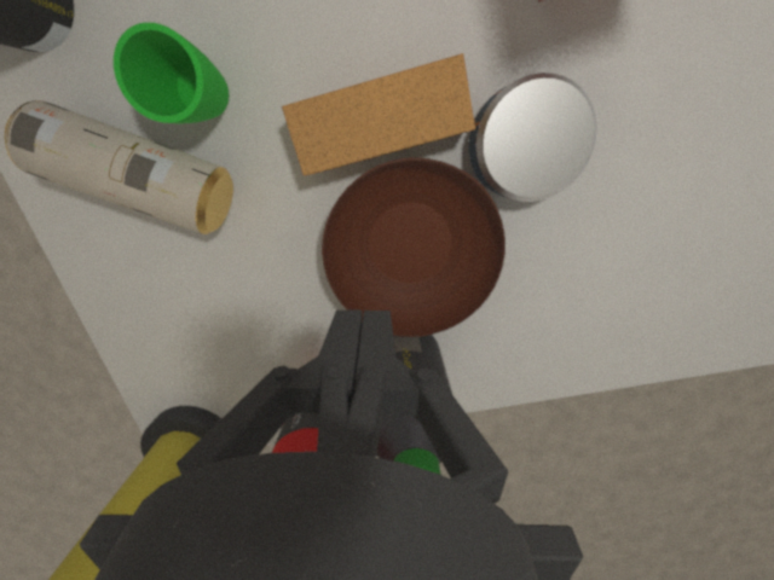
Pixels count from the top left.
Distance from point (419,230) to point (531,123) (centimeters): 11.3
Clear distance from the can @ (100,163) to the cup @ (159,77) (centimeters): 2.1
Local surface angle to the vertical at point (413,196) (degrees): 66
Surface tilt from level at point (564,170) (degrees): 0
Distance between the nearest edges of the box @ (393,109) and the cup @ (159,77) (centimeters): 4.4
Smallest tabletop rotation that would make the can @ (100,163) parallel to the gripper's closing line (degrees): 20
